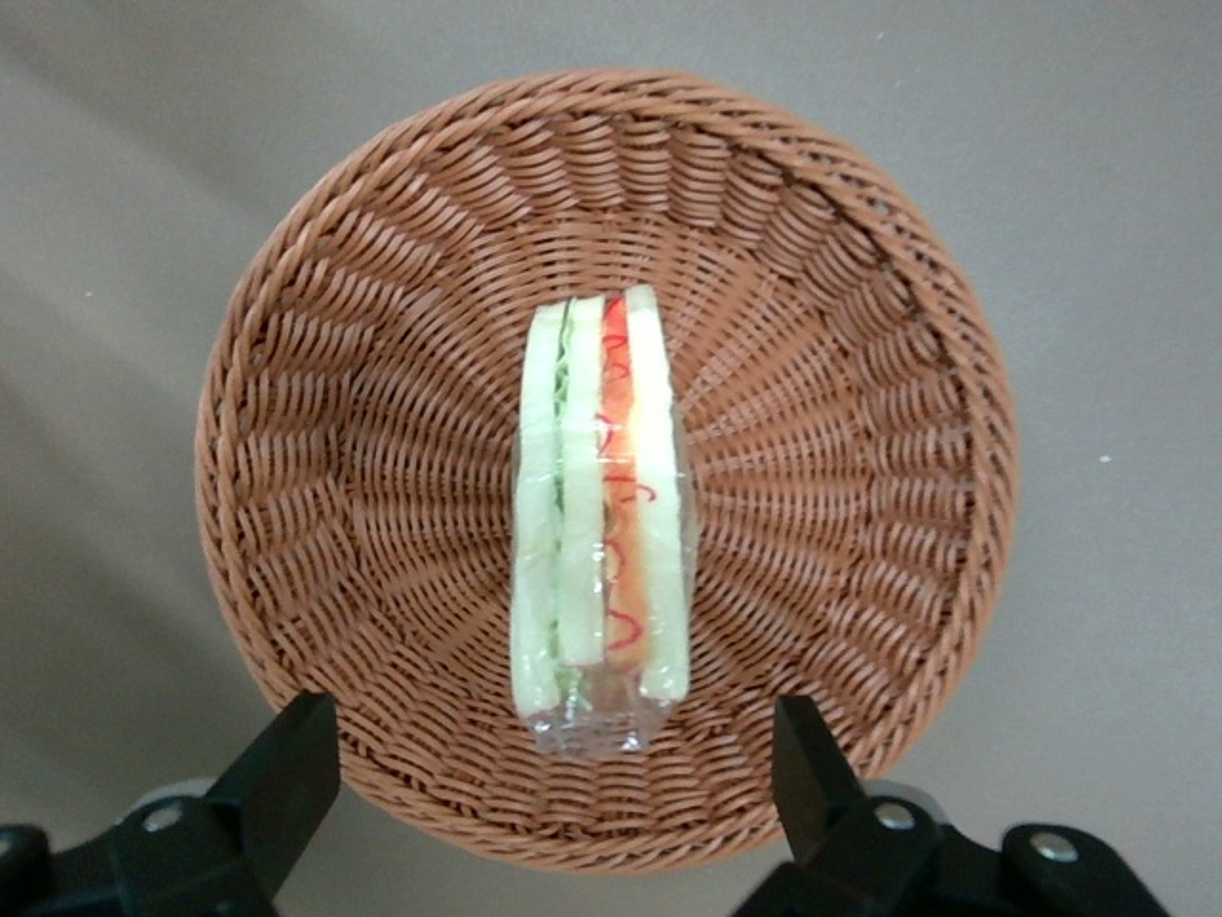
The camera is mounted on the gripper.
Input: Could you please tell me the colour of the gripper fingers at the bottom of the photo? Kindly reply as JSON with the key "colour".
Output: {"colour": "black"}
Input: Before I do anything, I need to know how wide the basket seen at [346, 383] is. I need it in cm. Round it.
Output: The basket seen at [346, 383]: about 29 centimeters.
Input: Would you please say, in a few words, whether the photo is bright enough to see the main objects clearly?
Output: Yes, bright enough
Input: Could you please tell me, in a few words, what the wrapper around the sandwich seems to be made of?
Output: Clear plastic film
